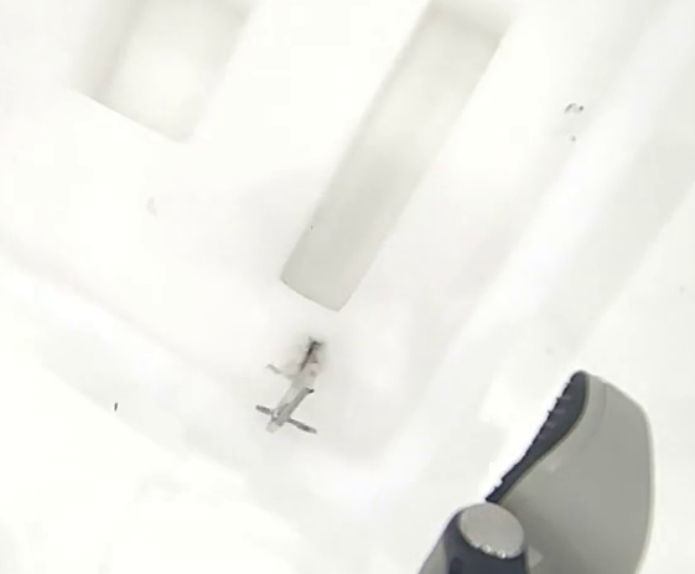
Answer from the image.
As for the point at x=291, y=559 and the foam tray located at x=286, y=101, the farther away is the point at x=291, y=559.
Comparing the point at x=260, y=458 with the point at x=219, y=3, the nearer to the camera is the point at x=219, y=3.
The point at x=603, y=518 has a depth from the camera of 3.6 inches.
